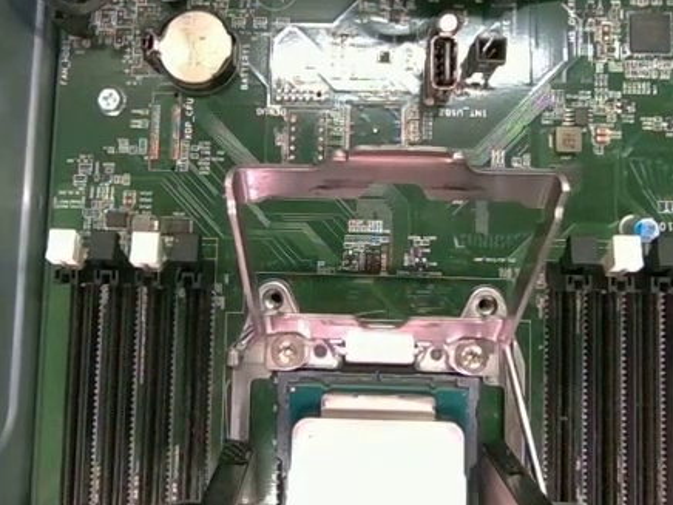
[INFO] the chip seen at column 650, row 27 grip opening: 0.011 m
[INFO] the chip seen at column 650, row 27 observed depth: 0.164 m
